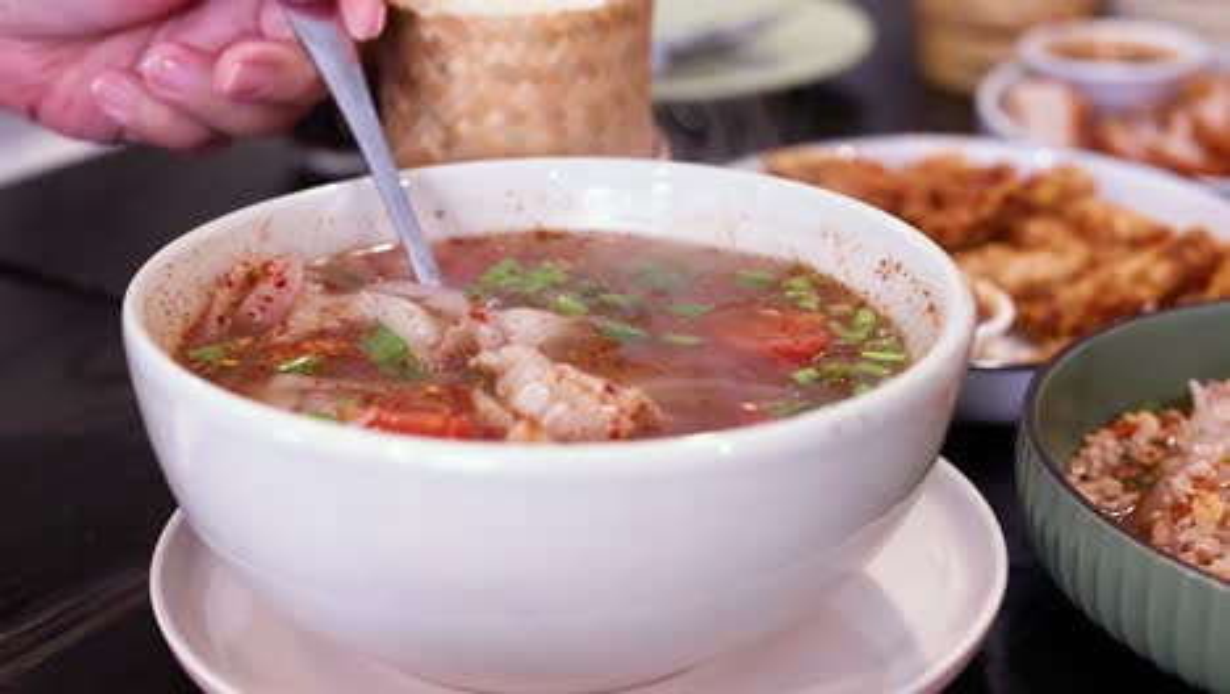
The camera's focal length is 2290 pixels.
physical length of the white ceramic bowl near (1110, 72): 8.1 centimetres
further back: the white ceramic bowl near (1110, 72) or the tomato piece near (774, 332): the white ceramic bowl
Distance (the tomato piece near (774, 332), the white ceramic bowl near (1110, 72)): 50.9 centimetres
